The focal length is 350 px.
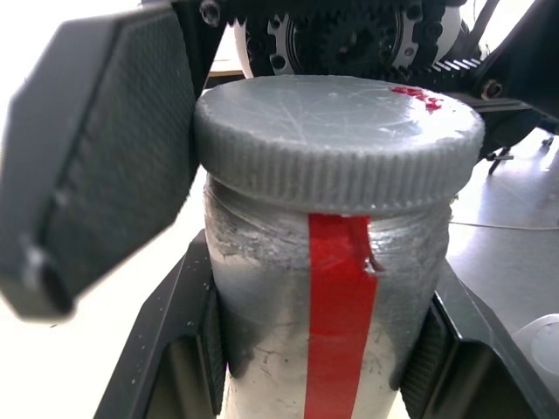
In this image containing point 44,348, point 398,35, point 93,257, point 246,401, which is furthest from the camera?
point 44,348

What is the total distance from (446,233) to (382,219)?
0.016m

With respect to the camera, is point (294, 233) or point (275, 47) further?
point (275, 47)

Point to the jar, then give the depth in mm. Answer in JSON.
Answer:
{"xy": [336, 324], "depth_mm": 57}

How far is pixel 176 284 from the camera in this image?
0.066 meters

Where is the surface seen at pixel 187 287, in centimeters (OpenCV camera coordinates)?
(-1.8, 1.5, 6.5)

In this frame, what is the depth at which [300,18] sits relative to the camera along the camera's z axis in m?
0.092

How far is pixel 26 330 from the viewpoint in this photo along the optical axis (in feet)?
0.881

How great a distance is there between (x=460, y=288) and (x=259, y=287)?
1.55 inches

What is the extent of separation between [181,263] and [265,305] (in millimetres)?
23

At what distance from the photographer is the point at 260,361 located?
0.065m

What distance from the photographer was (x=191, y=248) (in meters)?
0.075

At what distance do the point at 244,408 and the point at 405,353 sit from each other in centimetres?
3.6

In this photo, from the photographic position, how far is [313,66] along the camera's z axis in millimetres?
99

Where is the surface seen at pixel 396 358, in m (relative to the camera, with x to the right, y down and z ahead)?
(0.022, 0.028, 0.064)

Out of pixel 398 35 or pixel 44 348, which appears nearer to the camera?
pixel 398 35

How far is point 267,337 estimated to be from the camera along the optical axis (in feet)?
0.200

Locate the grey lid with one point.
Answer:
(336,122)

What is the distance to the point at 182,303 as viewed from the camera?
6.2 cm
